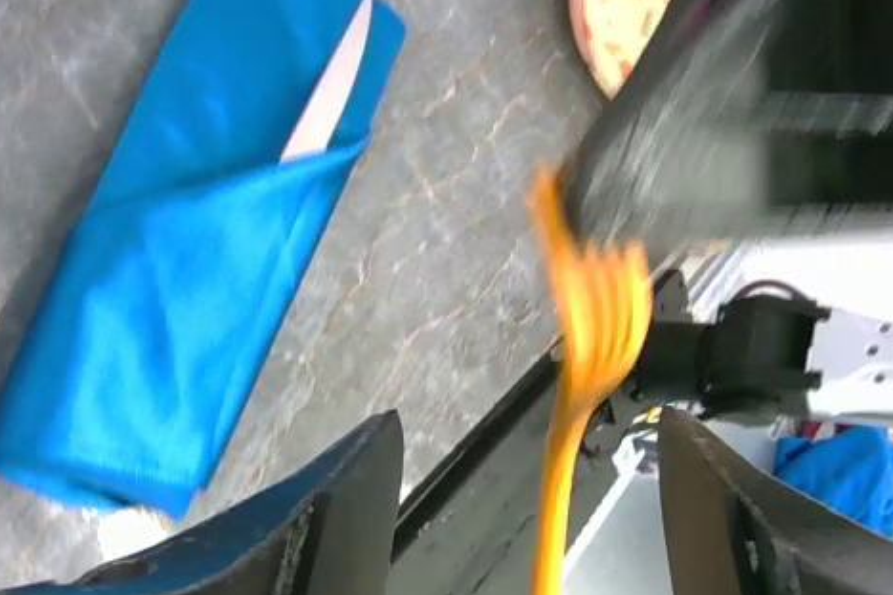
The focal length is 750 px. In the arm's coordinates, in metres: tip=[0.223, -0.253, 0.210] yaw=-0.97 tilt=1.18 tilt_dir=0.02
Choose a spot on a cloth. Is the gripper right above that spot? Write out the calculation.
Cloth: pixel (188, 253)
Spot straight below the gripper: (121, 392)
Gap right in the picture ≈ 0.026 m
Gap up in the picture ≈ 0.050 m
Picture right, in the arm's axes = (cos(yaw), sin(yaw)) = (cos(-0.97), sin(-0.97)) = (0.565, -0.825)
Picture up, in the arm's axes = (-sin(yaw), cos(yaw)) = (0.825, 0.565)
Move = gap right × picture right + gap up × picture up = 0.026 × (0.565, -0.825) + 0.050 × (0.825, 0.565) = (0.056, 0.007) m
Target = tip + move = (0.223, -0.253) + (0.056, 0.007) = (0.279, -0.246) m
Length of the move = √(0.056² + 0.007²) = 0.056 m
Lined up (within 0.02 m)? 0.056 ≥ 0.02, so no
